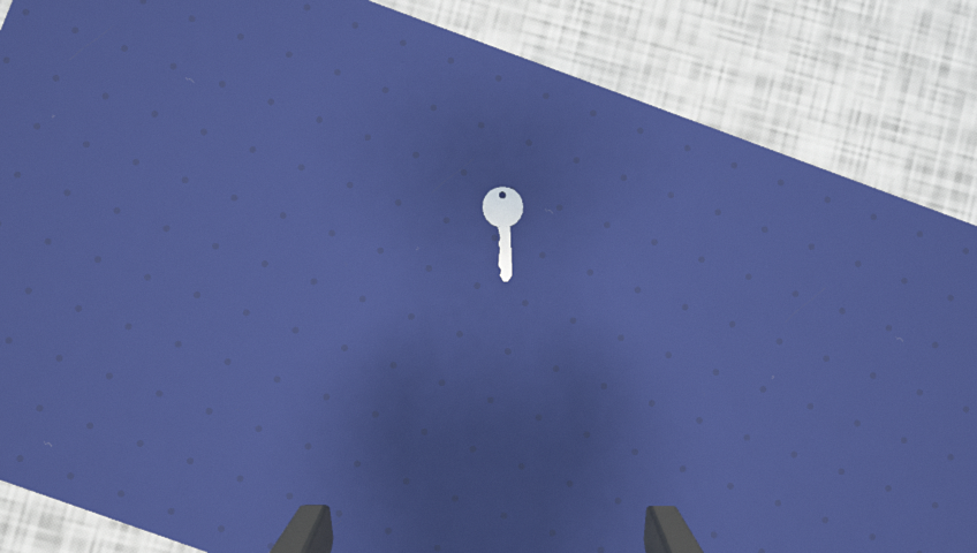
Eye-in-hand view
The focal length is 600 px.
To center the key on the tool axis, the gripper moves 0.4 centimetres to the right and 1.1 centimetres up.
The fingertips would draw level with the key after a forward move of 20.8 centimetres.
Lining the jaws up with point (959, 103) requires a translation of 25.1 centimetres to the right and 6.8 centimetres up.
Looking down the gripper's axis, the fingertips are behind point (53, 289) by 18.7 centimetres.
